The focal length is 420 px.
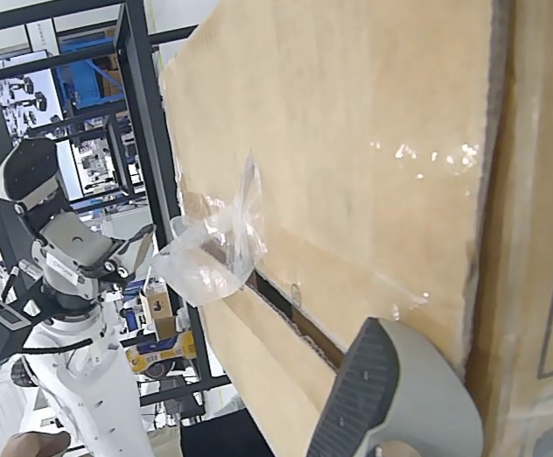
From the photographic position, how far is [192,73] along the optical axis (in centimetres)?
23.4

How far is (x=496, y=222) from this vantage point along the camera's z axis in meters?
0.079

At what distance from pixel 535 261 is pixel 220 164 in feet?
0.551

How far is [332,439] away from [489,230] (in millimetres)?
49

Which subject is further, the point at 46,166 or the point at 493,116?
the point at 46,166

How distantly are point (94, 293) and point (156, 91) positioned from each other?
53.8cm

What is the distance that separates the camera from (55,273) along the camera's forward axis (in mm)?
344

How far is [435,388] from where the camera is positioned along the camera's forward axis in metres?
0.084

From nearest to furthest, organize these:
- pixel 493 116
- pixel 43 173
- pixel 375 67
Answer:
pixel 493 116, pixel 375 67, pixel 43 173

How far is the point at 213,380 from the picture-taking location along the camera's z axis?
0.893 m

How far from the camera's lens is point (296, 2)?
0.395ft

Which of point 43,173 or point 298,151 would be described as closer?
point 298,151

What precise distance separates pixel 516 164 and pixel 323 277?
3.00 inches

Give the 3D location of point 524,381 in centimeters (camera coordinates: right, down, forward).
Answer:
(4.6, 2.9, 8.7)

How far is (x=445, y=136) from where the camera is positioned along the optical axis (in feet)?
0.273

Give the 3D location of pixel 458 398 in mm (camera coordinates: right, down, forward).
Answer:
(34, 32, 84)

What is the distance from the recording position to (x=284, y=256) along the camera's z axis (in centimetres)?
17.1

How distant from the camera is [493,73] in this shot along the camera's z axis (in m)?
0.072

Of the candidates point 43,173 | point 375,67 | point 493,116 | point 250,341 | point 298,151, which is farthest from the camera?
point 43,173

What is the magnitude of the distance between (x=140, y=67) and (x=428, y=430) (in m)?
0.808

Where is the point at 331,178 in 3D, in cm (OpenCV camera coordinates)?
(1.4, -1.2, 12.4)

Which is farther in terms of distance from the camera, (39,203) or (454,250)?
(39,203)

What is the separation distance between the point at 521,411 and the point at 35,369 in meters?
0.456
